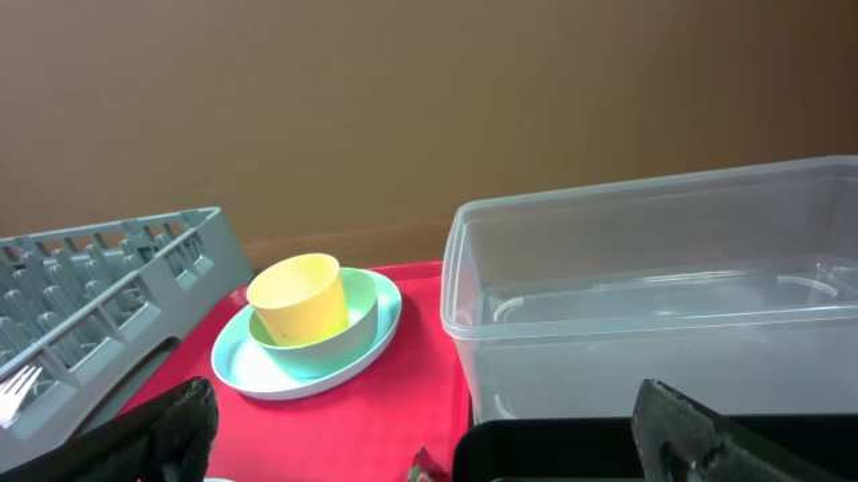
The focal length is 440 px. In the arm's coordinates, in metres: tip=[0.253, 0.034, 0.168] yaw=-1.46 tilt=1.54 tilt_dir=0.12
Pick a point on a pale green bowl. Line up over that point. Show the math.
Pale green bowl: at (311, 360)
Spot straight below the gripper: below the picture
Error right in the picture: about -0.121 m
Error up in the picture: about 0.196 m
Picture right, in the arm's axes = (cos(yaw), sin(yaw)) = (cos(-1.46), sin(-1.46)) = (0.111, -0.994)
Picture up, in the arm's axes = (-sin(yaw), cos(yaw)) = (0.994, 0.111)
Move = error right * picture right + error up * picture up = -0.121 * (0.111, -0.994) + 0.196 * (0.994, 0.111) = (0.181, 0.142) m
New position = tip + move = (0.253, 0.034) + (0.181, 0.142) = (0.434, 0.176) m
Distance to move = sqrt(0.181^2 + 0.142^2) = 0.230 m
Lined up before the move (within 0.02 m)? 0.230 >= 0.02, so no
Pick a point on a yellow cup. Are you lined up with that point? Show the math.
Yellow cup: at (296, 296)
Spot straight below the gripper: below the picture
Error right in the picture: about -0.125 m
Error up in the picture: about 0.221 m
Picture right, in the arm's axes = (cos(yaw), sin(yaw)) = (cos(-1.46), sin(-1.46)) = (0.111, -0.994)
Picture up, in the arm's axes = (-sin(yaw), cos(yaw)) = (0.994, 0.111)
Move = error right * picture right + error up * picture up = -0.125 * (0.111, -0.994) + 0.221 * (0.994, 0.111) = (0.206, 0.149) m
New position = tip + move = (0.253, 0.034) + (0.206, 0.149) = (0.459, 0.183) m
Distance to move = sqrt(0.206^2 + 0.149^2) = 0.254 m
Lined up (within 0.02 m)? 0.254 >= 0.02, so no
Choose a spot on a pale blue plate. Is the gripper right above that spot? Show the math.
Pale blue plate: at (246, 368)
Spot straight below the gripper: below the picture
Error right in the picture: about -0.203 m
Error up in the picture: about 0.232 m
Picture right, in the arm's axes = (cos(yaw), sin(yaw)) = (cos(-1.46), sin(-1.46)) = (0.111, -0.994)
Picture up, in the arm's axes = (-sin(yaw), cos(yaw)) = (0.994, 0.111)
Move = error right * picture right + error up * picture up = -0.203 * (0.111, -0.994) + 0.232 * (0.994, 0.111) = (0.208, 0.228) m
New position = tip + move = (0.253, 0.034) + (0.208, 0.228) = (0.461, 0.262) m
Distance to move = sqrt(0.208^2 + 0.228^2) = 0.309 m
Lined up (within 0.02 m)? 0.309 >= 0.02, so no
